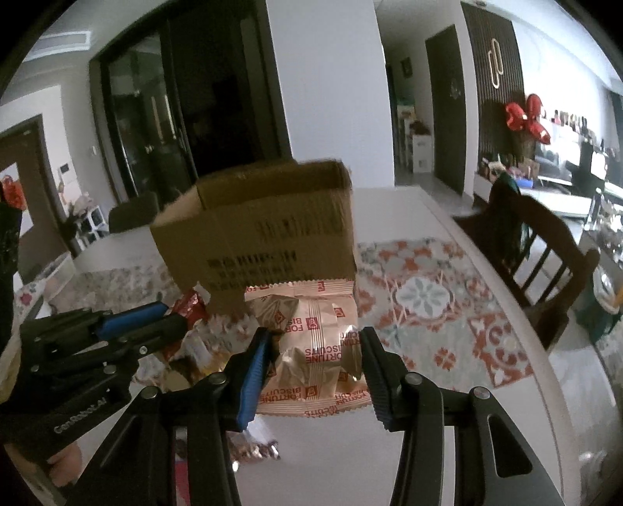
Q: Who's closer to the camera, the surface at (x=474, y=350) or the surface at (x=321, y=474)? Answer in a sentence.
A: Out of the surface at (x=474, y=350) and the surface at (x=321, y=474), closest to the camera is the surface at (x=321, y=474).
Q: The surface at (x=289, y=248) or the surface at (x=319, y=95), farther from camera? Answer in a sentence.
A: Out of the surface at (x=289, y=248) and the surface at (x=319, y=95), the one further from the camera is the surface at (x=319, y=95).
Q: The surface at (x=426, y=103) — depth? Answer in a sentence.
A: From the viewpoint of this photo, the surface at (x=426, y=103) is 258.2 centimetres away.
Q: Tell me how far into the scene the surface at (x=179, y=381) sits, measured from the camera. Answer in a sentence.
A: In this image, the depth of the surface at (x=179, y=381) is roughly 21.6 centimetres.
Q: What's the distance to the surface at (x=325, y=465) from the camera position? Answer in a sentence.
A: The camera is separated from the surface at (x=325, y=465) by 14.8 centimetres.
